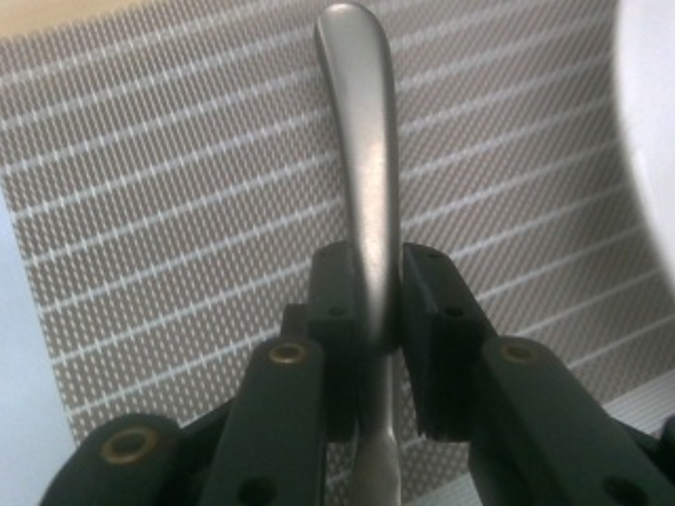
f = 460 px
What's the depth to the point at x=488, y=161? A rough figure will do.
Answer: 13 cm
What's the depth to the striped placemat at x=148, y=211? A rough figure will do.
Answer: 12 cm
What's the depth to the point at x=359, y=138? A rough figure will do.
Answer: 10 cm
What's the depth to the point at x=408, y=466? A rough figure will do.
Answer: 10 cm
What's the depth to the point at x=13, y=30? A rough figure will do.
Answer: 12 cm
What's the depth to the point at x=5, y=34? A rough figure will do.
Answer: 12 cm
